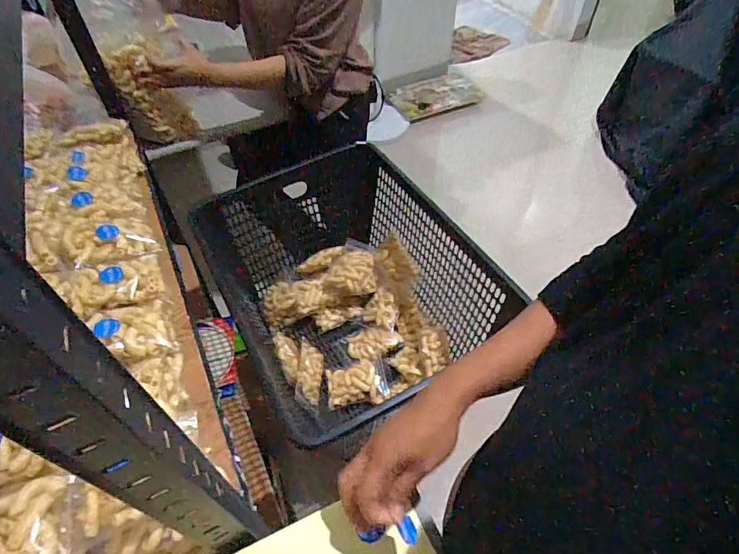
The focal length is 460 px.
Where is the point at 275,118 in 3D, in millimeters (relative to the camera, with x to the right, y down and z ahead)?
(-222, -371, 1070)

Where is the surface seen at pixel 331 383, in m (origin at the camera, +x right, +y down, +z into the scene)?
(-0.077, 0.213, 0.907)

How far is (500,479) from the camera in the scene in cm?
43.2

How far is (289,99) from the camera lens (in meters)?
1.007

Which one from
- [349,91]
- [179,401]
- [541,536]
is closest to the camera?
[541,536]

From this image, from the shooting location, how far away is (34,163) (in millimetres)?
669

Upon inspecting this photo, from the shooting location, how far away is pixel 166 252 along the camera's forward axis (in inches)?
25.40

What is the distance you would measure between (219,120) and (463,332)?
71.6cm

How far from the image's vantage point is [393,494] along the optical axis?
1.307 feet

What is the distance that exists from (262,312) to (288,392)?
21.2 cm

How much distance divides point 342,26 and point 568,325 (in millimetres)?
751

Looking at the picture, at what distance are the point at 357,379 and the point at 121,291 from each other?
477mm

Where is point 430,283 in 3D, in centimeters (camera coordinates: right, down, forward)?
(12.1, 1.3, 91.7)

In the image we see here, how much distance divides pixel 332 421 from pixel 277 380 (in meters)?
0.130

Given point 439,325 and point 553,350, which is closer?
point 553,350

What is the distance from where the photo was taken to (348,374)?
35.52 inches

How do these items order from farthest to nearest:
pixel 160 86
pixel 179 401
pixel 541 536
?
pixel 160 86 > pixel 179 401 > pixel 541 536

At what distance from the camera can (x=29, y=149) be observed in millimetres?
752

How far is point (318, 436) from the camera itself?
0.845 meters

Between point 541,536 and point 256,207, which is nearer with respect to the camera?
point 541,536

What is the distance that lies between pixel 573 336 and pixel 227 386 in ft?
2.327

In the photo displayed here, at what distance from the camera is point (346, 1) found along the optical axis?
811 millimetres
